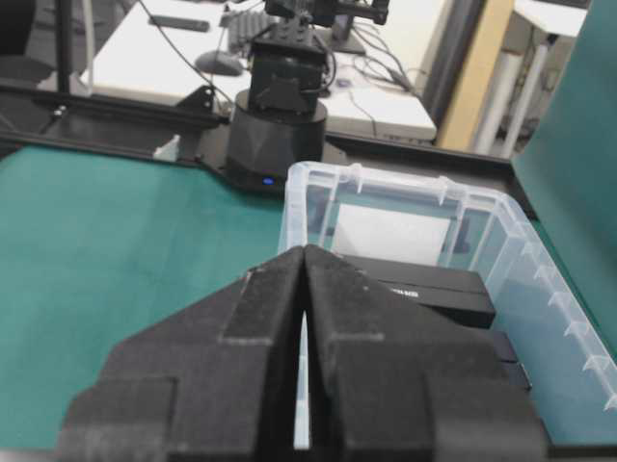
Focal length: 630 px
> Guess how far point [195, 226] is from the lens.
I'd estimate 54.2 cm.
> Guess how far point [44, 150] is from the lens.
I'd estimate 59.1 cm.
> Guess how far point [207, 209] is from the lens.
I'd estimate 56.8 cm.
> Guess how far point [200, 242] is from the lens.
I'd estimate 52.2 cm.
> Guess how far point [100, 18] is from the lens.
I'd estimate 278.4 cm.
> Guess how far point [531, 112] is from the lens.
I'd estimate 270.1 cm.
